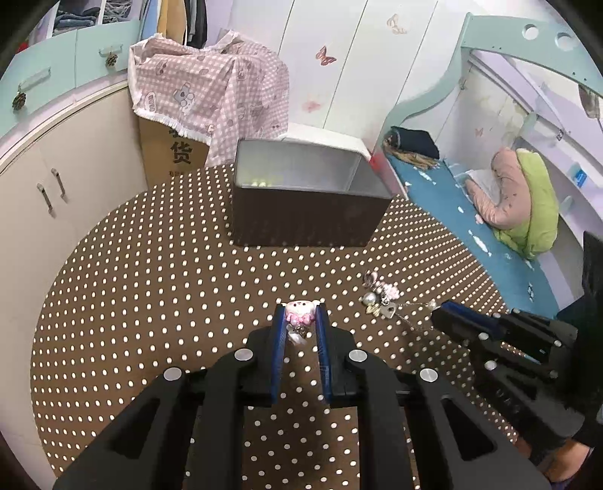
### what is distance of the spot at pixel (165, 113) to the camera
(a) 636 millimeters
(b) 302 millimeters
(a)

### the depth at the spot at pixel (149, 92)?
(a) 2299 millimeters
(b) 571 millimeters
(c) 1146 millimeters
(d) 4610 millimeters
(b)

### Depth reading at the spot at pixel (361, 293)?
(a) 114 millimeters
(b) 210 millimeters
(b)

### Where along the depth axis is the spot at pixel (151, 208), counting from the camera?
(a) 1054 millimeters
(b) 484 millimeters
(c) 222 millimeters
(c)

